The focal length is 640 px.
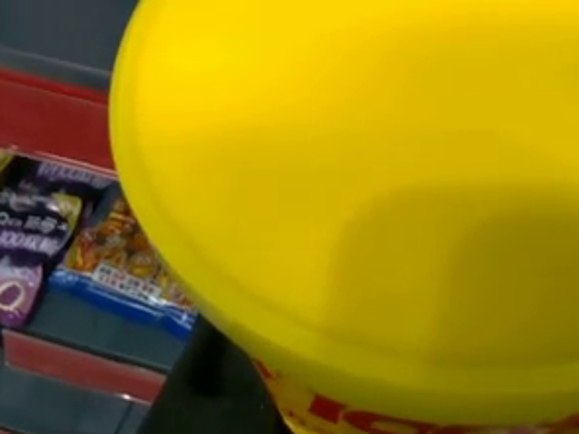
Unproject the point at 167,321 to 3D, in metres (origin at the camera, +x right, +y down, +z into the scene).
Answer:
(-0.119, 0.105, 0.658)

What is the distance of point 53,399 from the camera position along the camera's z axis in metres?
1.040

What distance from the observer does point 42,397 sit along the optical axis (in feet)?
3.421

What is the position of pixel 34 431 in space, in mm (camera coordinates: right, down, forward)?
(-379, 324, 1019)

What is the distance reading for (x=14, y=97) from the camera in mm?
303

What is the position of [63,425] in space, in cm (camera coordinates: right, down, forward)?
(-33.7, 31.6, 101.8)

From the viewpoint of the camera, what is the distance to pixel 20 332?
2.253 ft

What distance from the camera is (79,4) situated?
0.329 m

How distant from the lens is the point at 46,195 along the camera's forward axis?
0.758 metres

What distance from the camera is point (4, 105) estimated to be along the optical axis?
12.12 inches

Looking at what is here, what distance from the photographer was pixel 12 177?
2.571ft

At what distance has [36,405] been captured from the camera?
1.037m
